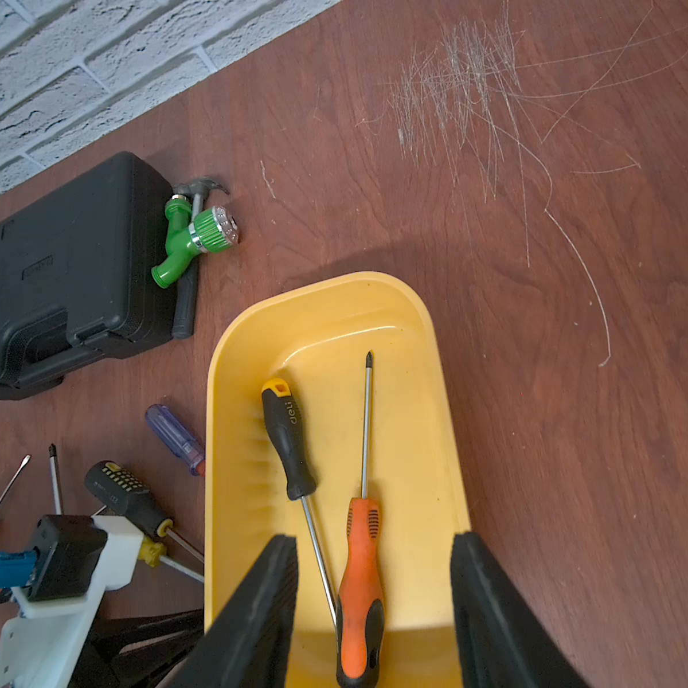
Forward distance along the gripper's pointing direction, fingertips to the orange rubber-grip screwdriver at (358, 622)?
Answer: approximately 7.9 centimetres
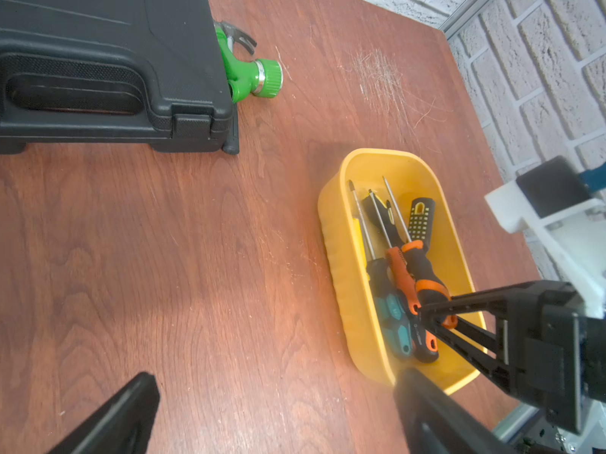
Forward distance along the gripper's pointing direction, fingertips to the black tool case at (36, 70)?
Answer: approximately 15.2 centimetres
